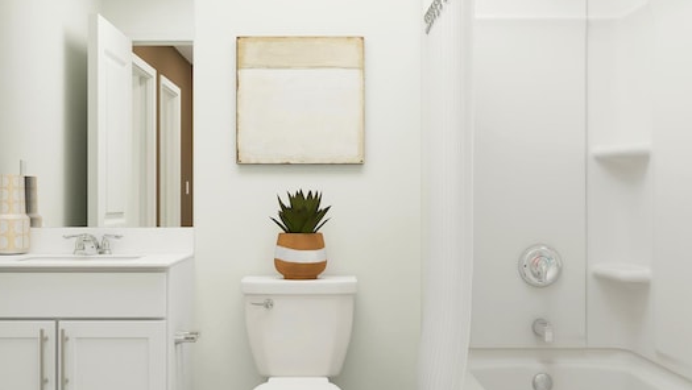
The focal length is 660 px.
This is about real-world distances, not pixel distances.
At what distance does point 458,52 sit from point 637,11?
3.43 feet

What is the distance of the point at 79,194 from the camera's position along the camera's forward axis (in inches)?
99.4

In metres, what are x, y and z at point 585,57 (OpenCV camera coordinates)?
(0.90, -0.52, 2.53)

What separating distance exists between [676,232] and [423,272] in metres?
0.87

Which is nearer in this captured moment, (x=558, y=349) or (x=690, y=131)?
(x=690, y=131)

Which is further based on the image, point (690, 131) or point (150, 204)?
point (150, 204)

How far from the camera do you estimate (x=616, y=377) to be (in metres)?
2.45

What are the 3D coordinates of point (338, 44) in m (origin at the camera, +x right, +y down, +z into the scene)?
(-0.03, -0.58, 2.54)

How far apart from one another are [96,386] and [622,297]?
189 cm

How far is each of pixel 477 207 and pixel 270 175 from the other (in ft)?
2.64

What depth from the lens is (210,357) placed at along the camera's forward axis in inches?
99.9

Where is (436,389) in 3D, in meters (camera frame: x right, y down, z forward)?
(0.27, 0.58, 1.96)

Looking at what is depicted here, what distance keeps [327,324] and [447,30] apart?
3.60ft

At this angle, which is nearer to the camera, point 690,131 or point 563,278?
point 690,131

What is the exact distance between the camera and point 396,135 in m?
2.57

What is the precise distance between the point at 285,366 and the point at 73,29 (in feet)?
4.95

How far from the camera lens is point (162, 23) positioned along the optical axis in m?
2.56

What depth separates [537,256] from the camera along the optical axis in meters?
2.50

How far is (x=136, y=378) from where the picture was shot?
2.09 m

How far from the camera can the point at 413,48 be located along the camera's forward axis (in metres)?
2.57

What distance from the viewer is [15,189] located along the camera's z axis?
7.98ft
